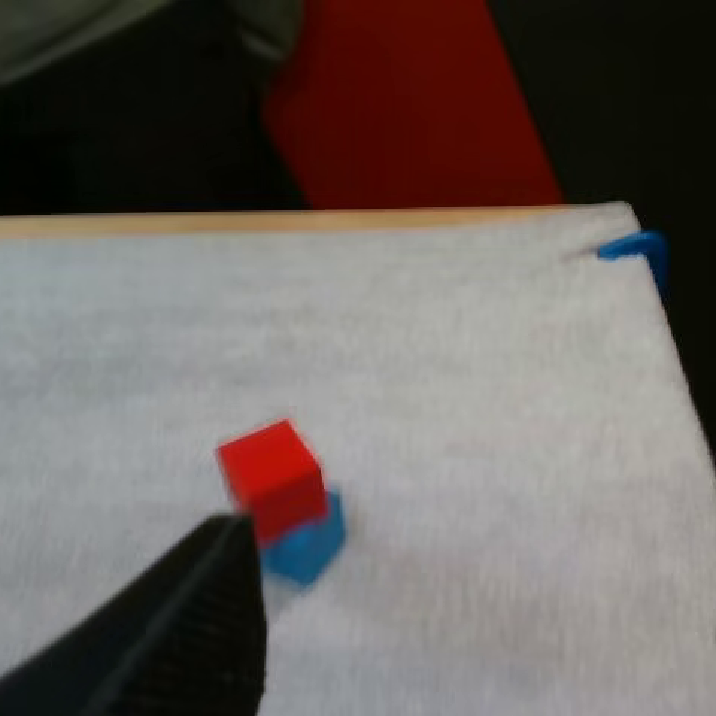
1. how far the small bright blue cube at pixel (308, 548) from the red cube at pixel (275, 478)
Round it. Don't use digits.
Two inches.
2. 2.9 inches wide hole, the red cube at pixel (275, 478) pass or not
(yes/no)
Yes.
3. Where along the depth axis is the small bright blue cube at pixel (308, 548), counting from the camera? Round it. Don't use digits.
Eighteen inches.
